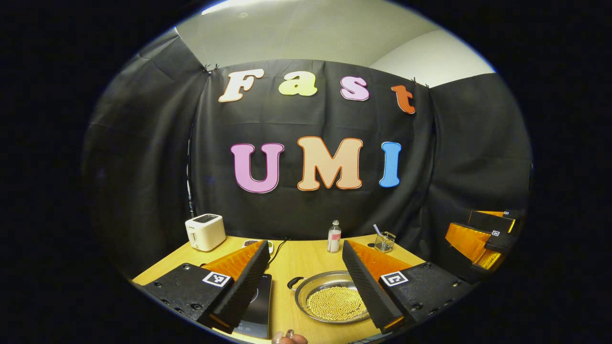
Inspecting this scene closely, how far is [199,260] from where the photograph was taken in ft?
1.411

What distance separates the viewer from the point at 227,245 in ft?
2.050

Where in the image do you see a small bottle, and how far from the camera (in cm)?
(334, 236), 62.3 cm

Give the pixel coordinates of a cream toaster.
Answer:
(205, 231)

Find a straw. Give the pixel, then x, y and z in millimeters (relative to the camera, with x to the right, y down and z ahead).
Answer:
[377,229], at (336, 297, 637)

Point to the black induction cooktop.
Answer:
(258,306)

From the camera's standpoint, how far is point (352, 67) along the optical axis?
73.8cm

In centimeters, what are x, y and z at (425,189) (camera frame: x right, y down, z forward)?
(75.5, 10.3, 75.9)

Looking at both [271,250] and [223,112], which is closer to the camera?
[271,250]

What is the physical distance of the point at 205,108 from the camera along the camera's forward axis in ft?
2.441

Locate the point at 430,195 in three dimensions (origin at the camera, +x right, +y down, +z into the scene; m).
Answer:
(0.790, 0.149, 0.739)

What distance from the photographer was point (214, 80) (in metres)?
0.736

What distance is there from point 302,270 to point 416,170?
84.2cm

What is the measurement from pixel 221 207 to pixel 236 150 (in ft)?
1.299

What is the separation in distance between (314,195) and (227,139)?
0.612 metres

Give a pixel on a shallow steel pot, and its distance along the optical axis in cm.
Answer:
(306, 289), 30.0 cm

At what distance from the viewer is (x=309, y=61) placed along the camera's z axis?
745 mm

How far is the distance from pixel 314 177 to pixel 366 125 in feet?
1.411

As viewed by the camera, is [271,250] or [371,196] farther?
[371,196]

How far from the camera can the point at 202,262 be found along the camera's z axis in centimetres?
43.1

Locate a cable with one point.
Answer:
(278,248)

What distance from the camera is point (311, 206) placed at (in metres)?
0.778
